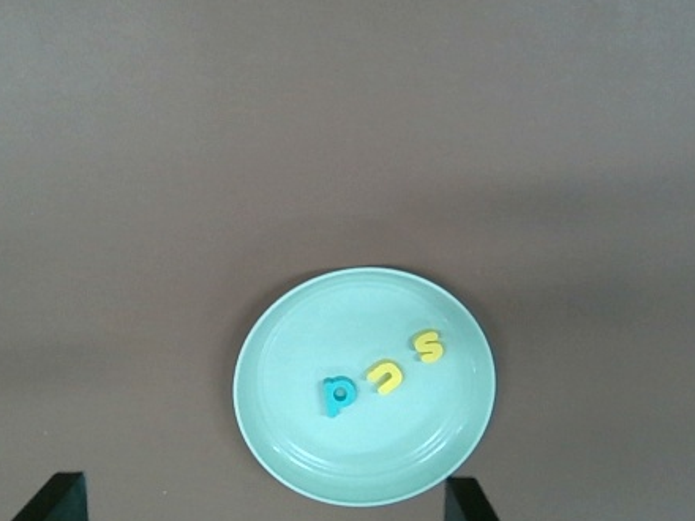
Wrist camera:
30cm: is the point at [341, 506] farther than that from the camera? Yep.
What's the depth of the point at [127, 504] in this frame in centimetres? From where the picture was taken, the point at [127, 504] is about 49.9cm away.
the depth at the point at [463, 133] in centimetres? Seen from the camera, the point at [463, 133] lies at a depth of 44.3cm.
